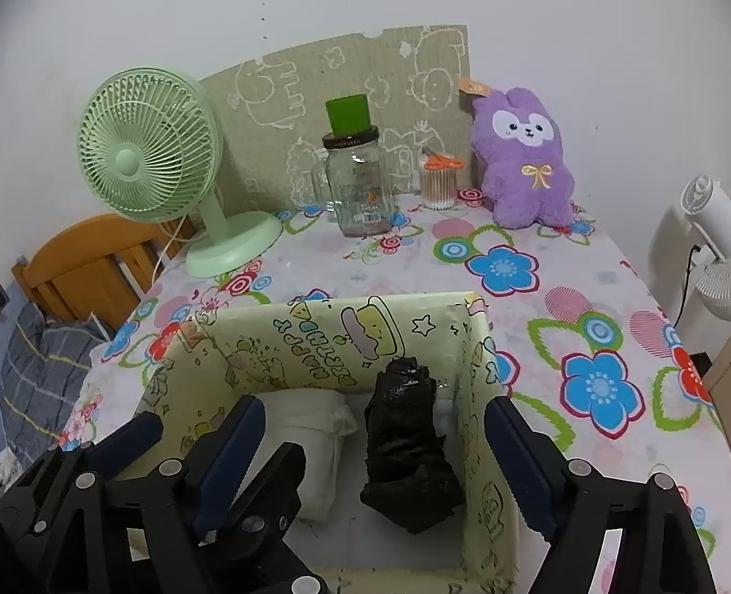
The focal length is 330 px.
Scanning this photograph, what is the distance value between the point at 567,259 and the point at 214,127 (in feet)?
1.443

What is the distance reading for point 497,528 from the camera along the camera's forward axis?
0.332ft

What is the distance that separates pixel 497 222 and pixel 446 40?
0.965ft

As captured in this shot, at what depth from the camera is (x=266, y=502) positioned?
91mm

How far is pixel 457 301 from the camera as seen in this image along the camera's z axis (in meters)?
0.177

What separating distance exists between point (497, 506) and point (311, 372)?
0.493 feet

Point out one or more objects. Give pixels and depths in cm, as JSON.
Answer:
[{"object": "green lid", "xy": [348, 115], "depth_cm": 34.9}, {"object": "purple plush rabbit", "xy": [525, 162], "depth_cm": 36.3}, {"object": "green desk fan", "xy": [154, 162], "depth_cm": 29.6}, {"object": "yellow-green cartoon-print box", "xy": [324, 332], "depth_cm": 20.1}, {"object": "folded white cloth", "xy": [308, 428], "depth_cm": 19.4}, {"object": "crumpled black cloth", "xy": [409, 459], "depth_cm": 16.3}]

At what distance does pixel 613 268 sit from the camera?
307mm

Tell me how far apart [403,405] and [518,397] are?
10.4cm

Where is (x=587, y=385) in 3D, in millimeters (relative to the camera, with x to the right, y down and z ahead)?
(178, 69, 211)

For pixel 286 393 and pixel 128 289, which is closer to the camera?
pixel 286 393

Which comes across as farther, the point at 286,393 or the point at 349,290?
the point at 349,290

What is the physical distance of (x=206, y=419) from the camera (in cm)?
20.0

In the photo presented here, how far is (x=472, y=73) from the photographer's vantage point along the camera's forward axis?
1.301 feet

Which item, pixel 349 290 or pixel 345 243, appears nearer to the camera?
pixel 349 290

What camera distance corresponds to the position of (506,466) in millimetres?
85

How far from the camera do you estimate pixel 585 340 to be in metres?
0.245

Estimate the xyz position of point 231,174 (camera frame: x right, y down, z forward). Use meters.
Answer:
(-0.248, -0.228, 0.538)
